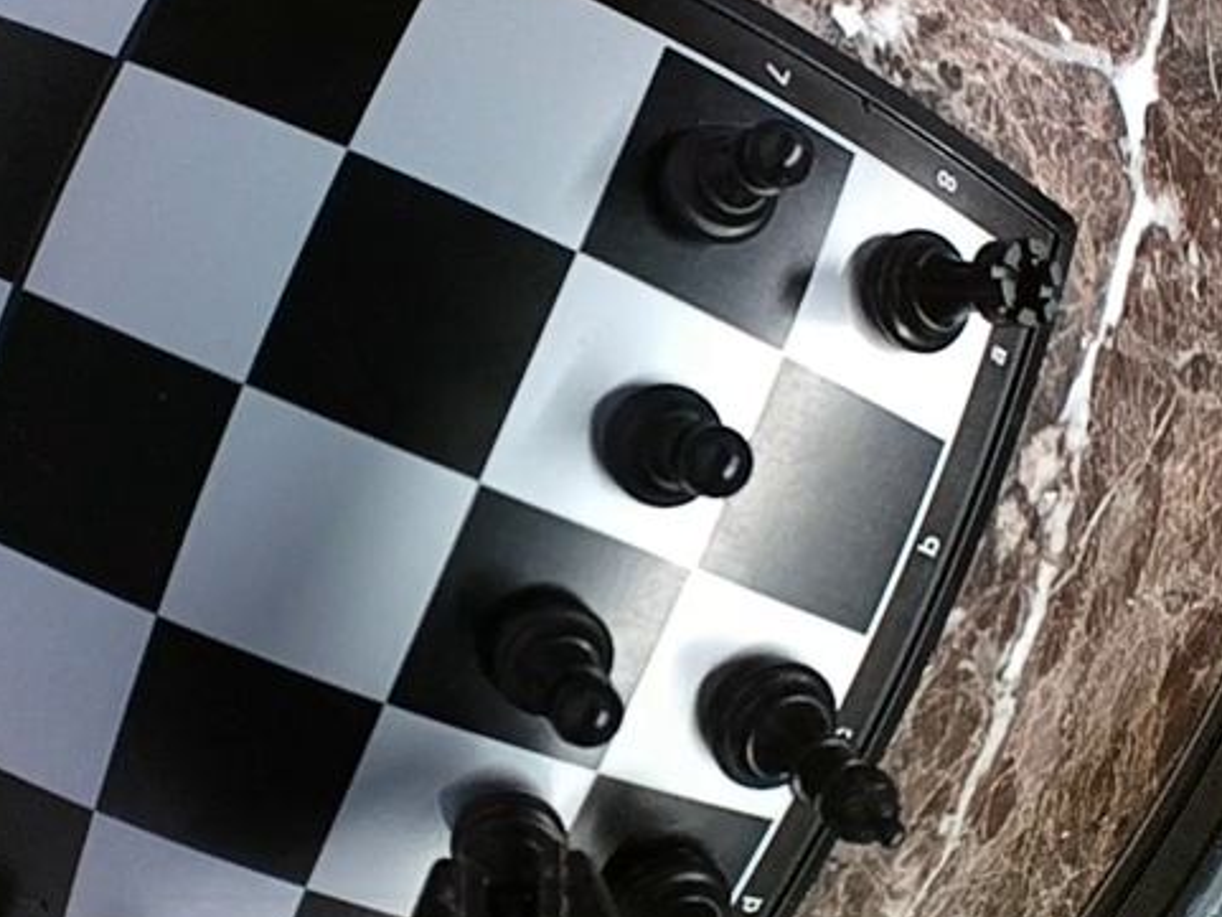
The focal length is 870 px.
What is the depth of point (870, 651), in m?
0.120
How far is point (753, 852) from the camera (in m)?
0.120
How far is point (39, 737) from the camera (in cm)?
10.2
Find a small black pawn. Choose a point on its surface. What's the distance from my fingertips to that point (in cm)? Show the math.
Where the fingertips would meet: at (514, 889), depth ≈ 9.2 cm
Small black pawn: at (664, 448), depth ≈ 10.1 cm
Forward = object depth − fingertip depth = 10.1 − 9.2 = 0.9 cm
Right of the fingertips ≈ 1.8 cm
Down from the fingertips ≈ -5.2 cm
Distance = √(forward² + right² + down²) = √(0.9² + 1.8² + (-5.2)²) = 5.6 cm
